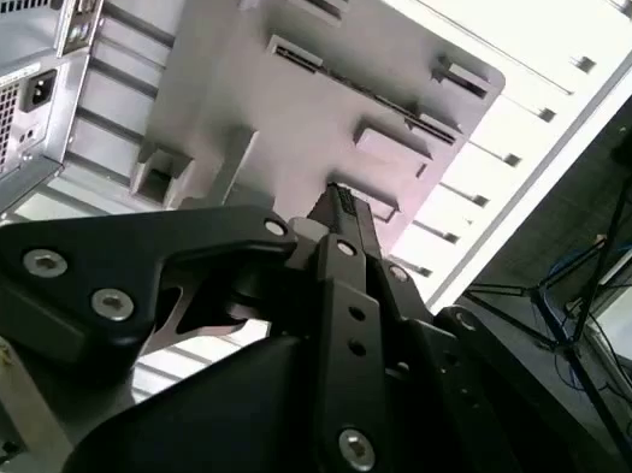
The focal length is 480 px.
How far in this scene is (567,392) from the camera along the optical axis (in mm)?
1607

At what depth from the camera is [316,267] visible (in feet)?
0.383

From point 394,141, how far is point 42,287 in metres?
0.299

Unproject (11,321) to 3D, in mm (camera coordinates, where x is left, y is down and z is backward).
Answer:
(47, 13, -73)

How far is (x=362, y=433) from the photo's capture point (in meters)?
0.069

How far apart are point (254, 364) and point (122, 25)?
32.0 cm

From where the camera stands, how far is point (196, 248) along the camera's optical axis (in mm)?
98

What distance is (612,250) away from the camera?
116.4cm

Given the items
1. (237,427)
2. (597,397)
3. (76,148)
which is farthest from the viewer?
(597,397)

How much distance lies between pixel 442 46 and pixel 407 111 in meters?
0.047

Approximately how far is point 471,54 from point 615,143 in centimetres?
108.3

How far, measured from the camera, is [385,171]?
0.367m

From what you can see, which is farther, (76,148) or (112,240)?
(76,148)

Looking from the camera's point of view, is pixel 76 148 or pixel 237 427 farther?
pixel 76 148

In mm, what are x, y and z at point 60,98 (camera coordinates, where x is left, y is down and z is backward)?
(184, -100, -340)

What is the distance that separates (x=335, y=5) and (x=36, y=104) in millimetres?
204

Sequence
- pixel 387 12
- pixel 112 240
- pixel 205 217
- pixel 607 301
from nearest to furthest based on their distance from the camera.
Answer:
pixel 112 240 → pixel 205 217 → pixel 387 12 → pixel 607 301

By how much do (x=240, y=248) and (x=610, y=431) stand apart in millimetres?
1093

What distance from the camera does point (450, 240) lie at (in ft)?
1.344

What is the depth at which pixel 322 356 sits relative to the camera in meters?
0.081

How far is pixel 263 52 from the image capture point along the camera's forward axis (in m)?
0.326

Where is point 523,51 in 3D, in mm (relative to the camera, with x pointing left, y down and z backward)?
(-141, -127, -328)
